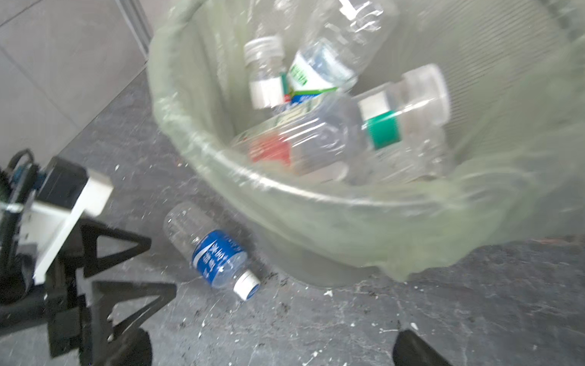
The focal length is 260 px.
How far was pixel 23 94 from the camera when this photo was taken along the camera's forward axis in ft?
1.606

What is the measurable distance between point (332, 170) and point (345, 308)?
8.89 inches

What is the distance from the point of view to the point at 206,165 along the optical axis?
0.424 feet

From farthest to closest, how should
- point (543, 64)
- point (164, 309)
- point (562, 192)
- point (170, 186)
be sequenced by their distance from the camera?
point (170, 186)
point (164, 309)
point (543, 64)
point (562, 192)

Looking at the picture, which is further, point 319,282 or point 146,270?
point 146,270

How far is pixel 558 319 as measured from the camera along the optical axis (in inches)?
13.37

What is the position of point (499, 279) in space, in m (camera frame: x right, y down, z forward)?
(0.277, 0.123, 0.364)

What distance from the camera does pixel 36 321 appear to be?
197 millimetres

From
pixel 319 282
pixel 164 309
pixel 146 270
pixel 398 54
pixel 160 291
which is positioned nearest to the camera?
pixel 160 291

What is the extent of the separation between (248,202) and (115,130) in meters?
0.556

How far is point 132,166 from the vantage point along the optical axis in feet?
1.584

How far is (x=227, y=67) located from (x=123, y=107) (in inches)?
18.25

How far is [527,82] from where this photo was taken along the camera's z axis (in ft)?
0.597

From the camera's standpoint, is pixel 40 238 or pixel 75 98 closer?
pixel 40 238

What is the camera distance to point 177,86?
0.158 metres

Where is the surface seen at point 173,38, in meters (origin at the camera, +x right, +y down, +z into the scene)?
(-0.085, -0.096, 0.181)

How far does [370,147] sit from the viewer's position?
0.189 meters

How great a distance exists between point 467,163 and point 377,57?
0.713 ft

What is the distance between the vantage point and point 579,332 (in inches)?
13.09

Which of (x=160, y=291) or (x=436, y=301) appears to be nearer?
(x=160, y=291)

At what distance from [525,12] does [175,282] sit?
452 millimetres

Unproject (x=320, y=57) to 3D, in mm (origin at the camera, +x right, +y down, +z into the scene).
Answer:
(27, -120, 272)
